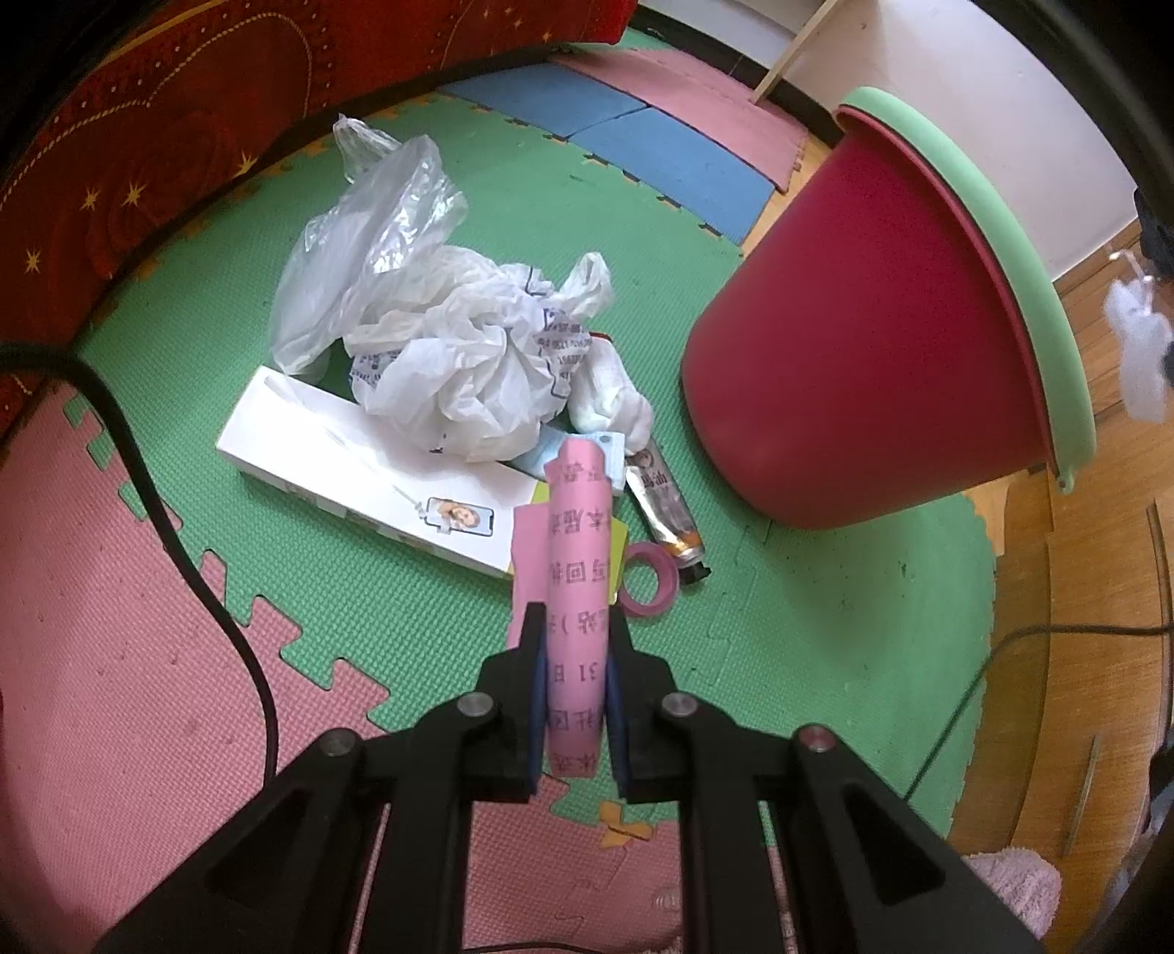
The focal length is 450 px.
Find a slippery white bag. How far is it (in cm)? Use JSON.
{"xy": [470, 349], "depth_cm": 18.8}
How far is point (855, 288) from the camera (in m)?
0.162
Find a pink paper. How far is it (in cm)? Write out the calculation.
Location: (580, 492)
Edge pixels: (547, 607), (607, 607)
Apparent size = 607 - 547 = 60 px
Real size ~ 1.3 cm
Depth = focal length * real size / apparent size = 450 * 1.3 / 60 = 9.8 cm
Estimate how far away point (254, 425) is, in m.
0.192
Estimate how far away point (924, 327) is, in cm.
13.8
